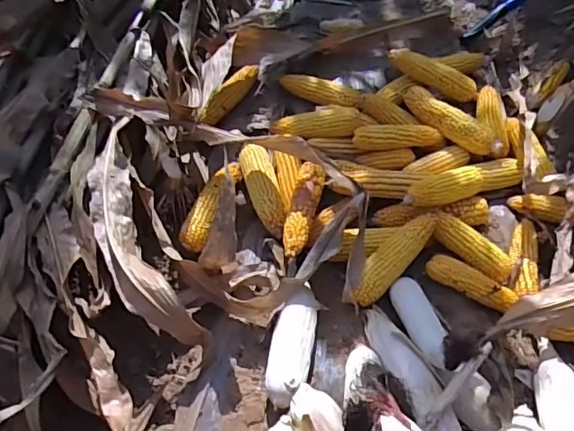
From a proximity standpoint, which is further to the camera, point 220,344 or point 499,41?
point 499,41

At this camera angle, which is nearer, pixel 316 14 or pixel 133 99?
pixel 133 99

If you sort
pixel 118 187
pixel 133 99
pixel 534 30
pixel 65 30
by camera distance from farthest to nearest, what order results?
pixel 534 30
pixel 65 30
pixel 133 99
pixel 118 187

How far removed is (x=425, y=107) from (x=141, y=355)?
26.51 inches

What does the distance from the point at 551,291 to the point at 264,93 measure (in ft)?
2.241

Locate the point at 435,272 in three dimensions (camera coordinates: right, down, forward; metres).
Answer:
(0.239, 0.091, 0.810)

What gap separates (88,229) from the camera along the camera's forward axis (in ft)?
2.648

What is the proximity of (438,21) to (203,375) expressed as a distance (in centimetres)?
93.7

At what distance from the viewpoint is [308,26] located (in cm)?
119.4

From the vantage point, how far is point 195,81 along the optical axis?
38.58 inches

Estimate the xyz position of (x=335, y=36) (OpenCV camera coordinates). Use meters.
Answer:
(0.109, -0.402, 1.135)

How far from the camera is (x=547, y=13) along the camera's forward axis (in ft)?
3.748

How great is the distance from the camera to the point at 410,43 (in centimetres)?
117.3

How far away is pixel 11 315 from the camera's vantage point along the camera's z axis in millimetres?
708

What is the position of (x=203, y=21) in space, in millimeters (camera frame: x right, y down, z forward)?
(-201, -468, 1222)

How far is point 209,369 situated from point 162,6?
31.79 inches

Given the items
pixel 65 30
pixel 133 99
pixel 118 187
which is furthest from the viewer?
pixel 65 30

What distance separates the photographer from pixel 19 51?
3.060 ft

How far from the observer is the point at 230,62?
983 mm

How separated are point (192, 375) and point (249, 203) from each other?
1.026 ft

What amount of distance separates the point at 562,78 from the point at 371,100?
0.415 metres

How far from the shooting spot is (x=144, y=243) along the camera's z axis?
0.891 meters

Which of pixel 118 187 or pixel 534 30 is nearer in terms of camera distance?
pixel 118 187
